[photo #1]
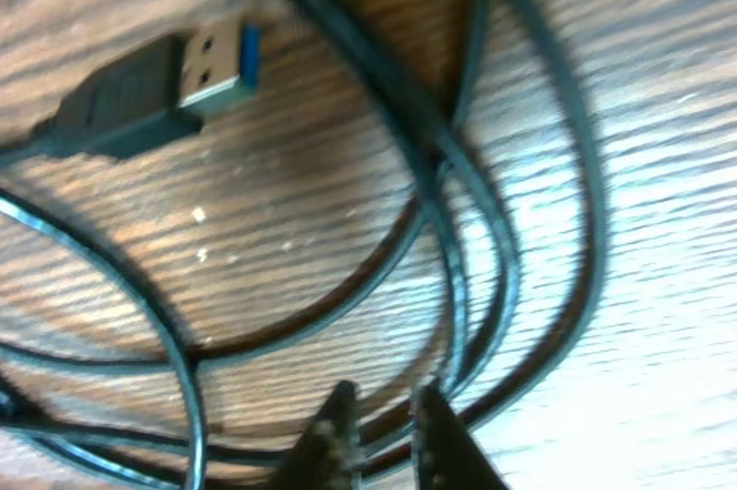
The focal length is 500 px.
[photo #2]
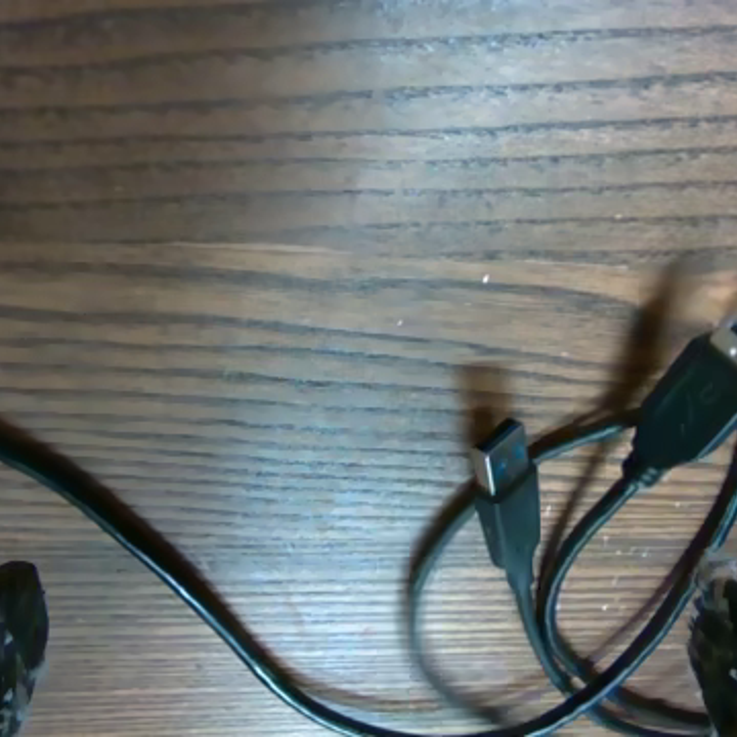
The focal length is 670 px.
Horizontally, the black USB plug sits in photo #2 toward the right.
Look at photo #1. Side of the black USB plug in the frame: left.
